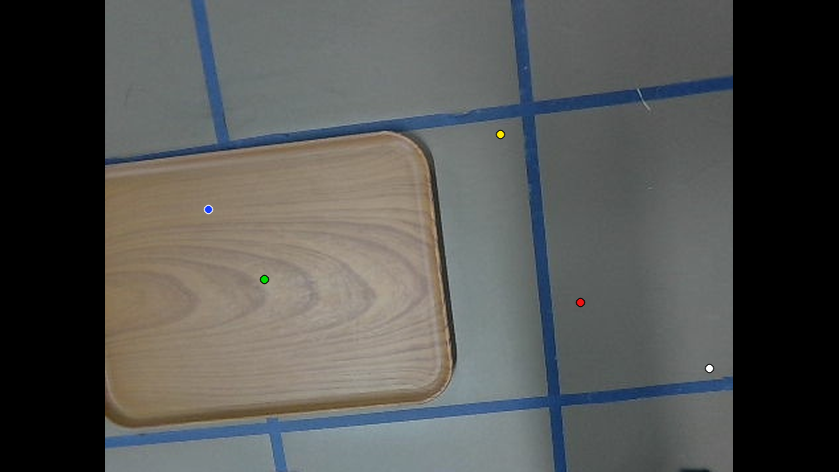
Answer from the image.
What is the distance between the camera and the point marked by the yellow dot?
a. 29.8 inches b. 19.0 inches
b.
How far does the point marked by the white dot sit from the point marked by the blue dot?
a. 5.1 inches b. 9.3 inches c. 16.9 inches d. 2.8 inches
c.
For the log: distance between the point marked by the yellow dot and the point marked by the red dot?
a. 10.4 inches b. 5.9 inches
b.
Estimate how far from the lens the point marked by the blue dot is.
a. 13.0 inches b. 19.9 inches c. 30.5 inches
b.
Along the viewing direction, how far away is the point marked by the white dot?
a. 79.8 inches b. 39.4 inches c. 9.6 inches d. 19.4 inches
d.
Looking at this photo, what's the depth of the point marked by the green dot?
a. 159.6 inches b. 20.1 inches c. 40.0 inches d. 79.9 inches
b.
